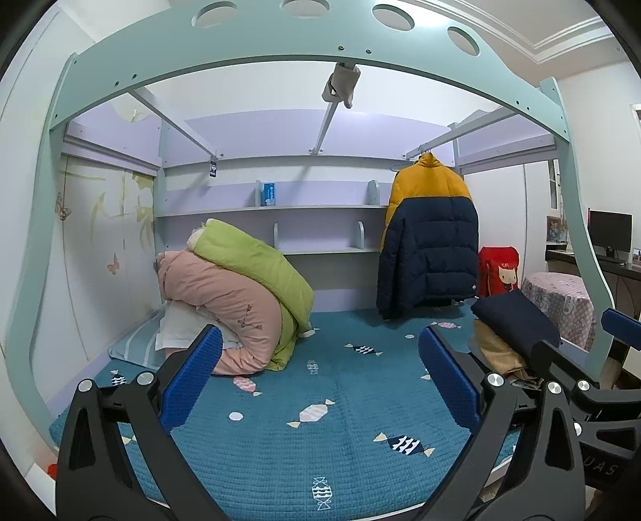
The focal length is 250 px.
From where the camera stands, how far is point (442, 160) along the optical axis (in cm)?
139.8

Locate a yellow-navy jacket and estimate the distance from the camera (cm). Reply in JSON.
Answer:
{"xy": [431, 240], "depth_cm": 113.7}

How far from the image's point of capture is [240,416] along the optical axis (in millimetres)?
607

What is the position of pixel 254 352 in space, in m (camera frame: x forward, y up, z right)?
(0.811, -0.333, -0.232)

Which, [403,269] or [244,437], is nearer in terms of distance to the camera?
[244,437]

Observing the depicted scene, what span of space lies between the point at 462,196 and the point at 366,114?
0.749 m

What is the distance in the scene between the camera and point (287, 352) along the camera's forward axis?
37.38 inches

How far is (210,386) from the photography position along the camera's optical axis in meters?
0.733

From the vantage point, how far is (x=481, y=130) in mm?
1056

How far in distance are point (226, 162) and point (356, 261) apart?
978mm

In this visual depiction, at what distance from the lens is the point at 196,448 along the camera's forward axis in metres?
0.444

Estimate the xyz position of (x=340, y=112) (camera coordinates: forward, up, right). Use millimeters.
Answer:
(1291, 874, 120)

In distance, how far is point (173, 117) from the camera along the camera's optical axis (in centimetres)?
64.2

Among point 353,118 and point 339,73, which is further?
point 353,118

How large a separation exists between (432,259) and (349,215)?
1.702 ft

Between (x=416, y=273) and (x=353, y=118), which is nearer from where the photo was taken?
(x=416, y=273)

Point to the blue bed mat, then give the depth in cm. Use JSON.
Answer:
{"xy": [320, 437], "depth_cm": 54.2}

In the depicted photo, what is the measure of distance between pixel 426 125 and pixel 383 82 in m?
0.408

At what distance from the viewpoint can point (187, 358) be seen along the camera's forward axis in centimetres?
8.3
